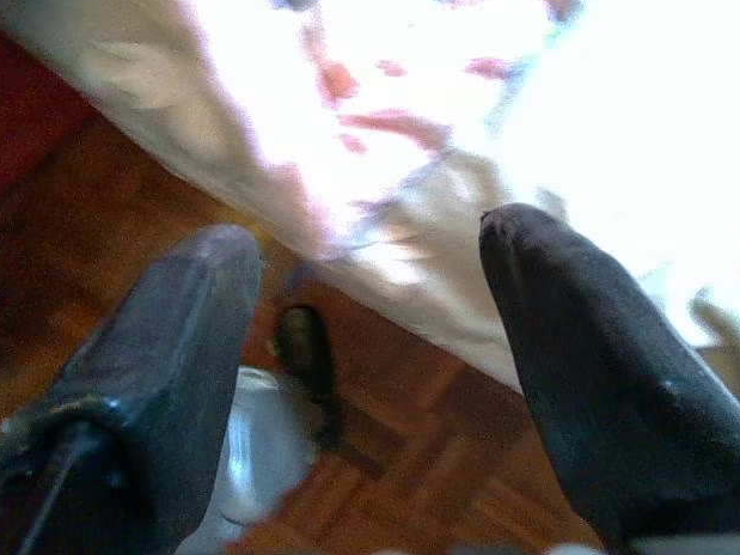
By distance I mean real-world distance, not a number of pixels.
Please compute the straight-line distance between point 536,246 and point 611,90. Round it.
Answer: Approximately 25 cm.
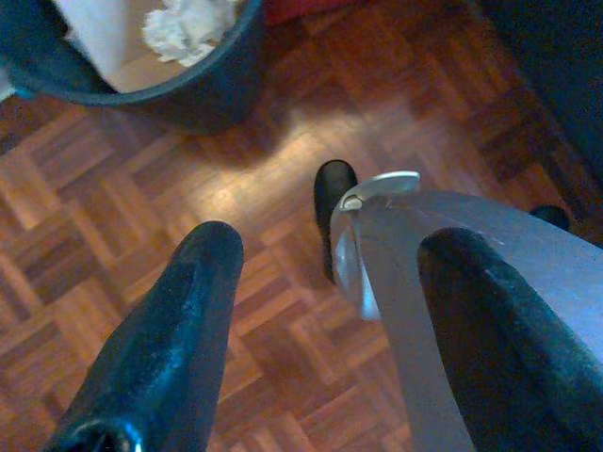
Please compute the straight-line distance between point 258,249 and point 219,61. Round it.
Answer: Approximately 34 cm.
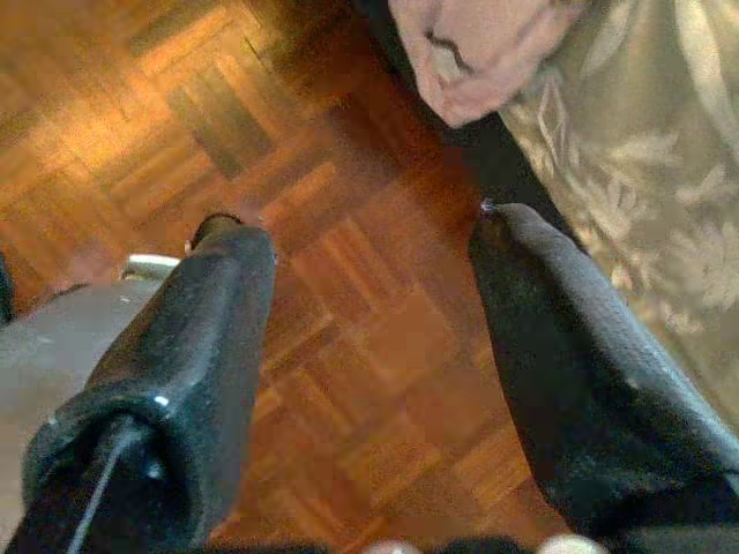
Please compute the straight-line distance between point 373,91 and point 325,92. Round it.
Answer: Approximately 7 cm.
